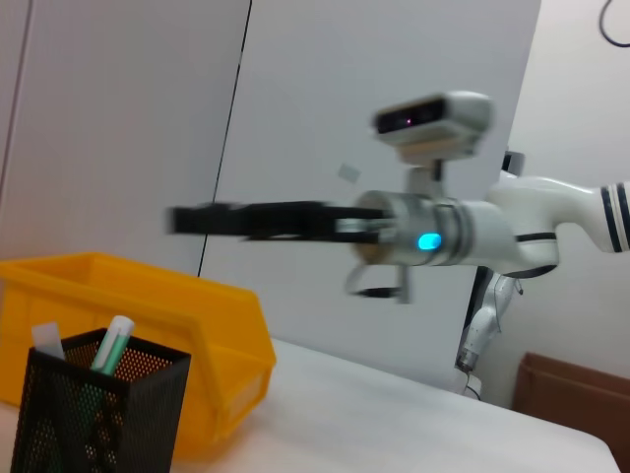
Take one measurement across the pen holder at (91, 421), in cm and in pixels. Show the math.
Real size: about 9.5 cm
Opposite edges: (23, 395), (178, 419)
Size in the image = sqrt((178 - 23)^2 + (419 - 395)^2) = 157 px
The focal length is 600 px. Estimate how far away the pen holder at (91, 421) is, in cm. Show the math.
Distance = focal length * real size / size in the image = 600 * 9.5 / 157 = 36.3 cm
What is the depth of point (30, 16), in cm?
53.1
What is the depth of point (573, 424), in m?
2.397
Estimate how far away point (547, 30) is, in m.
2.675
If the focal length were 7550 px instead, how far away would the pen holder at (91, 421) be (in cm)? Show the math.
Distance = focal length * real size / size in the image = 7550 * 9.5 / 157 = 456.8 cm
